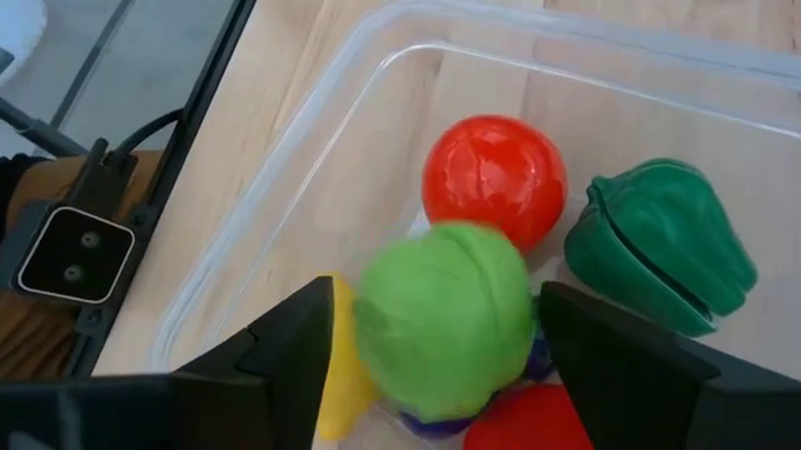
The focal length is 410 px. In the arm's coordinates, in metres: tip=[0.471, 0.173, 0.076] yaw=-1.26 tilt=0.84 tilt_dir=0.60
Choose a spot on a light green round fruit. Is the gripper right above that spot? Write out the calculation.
Light green round fruit: pixel (437, 326)
Going straight down, the gripper lands at: (435, 295)
Offset right in the picture ≈ 0.002 m
Offset up in the picture ≈ -0.010 m
Picture right, in the arm's axes = (cos(yaw), sin(yaw)) = (cos(-1.26), sin(-1.26)) = (0.306, -0.952)
Picture up, in the arm's axes = (-sin(yaw), cos(yaw)) = (0.952, 0.306)
Move = offset right × picture right + offset up × picture up = 0.002 × (0.306, -0.952) + (-0.010) × (0.952, 0.306) = (-0.009, -0.005) m
Target = tip + move = (0.471, 0.173) + (-0.009, -0.005) = (0.462, 0.168) m
Distance to move = √((-0.009)² + (-0.005)²) = 0.010 m
Lined up (within 0.02 m)? 0.010 < 0.02, so yes
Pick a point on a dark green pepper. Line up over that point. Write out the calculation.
Dark green pepper: pixel (657, 244)
Going straight down, the gripper lands at: (435, 295)
Offset right in the picture ≈ 0.062 m
Offset up in the picture ≈ 0.015 m
Picture right, in the arm's axes = (cos(yaw), sin(yaw)) = (cos(-1.26), sin(-1.26)) = (0.306, -0.952)
Picture up, in the arm's axes = (-sin(yaw), cos(yaw)) = (0.952, 0.306)
Move = offset right × picture right + offset up × picture up = 0.062 × (0.306, -0.952) + 0.015 × (0.952, 0.306) = (0.033, -0.054) m
Target = tip + move = (0.471, 0.173) + (0.033, -0.054) = (0.504, 0.119) m
Distance to move = √(0.033² + (-0.054)²) = 0.063 m
Lined up already (within 0.02 m)? 0.063 ≥ 0.02, so no
